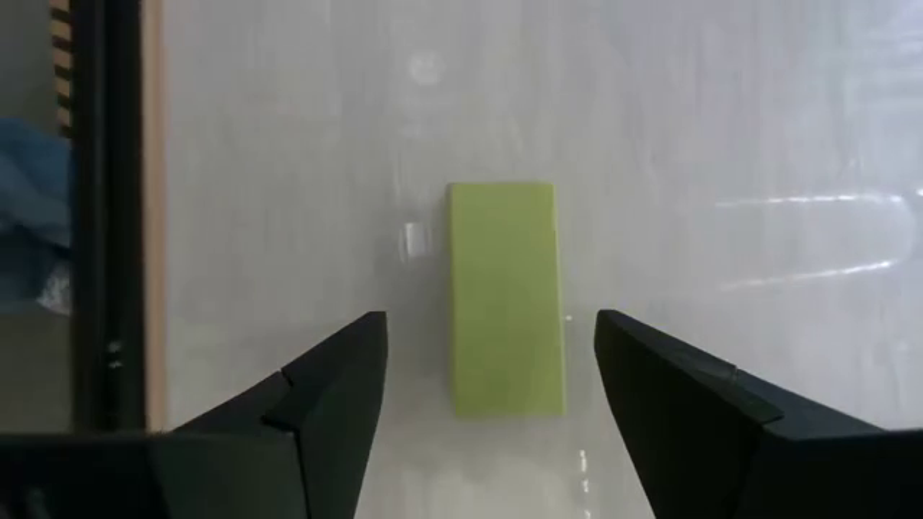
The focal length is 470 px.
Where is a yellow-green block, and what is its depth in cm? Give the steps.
Pixel: (508, 333)
Edge pixels: (504, 184), (509, 414)
Size in the image = sqrt((509 - 504)**2 + (414 - 184)**2) = 230 px
Physical size ~ 6.1 cm
Distance from the camera = focal length * physical size / size in the image = 470 * 6.1 / 230 = 12.5 cm
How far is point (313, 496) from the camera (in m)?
0.065
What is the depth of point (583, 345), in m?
0.138
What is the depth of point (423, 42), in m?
0.143
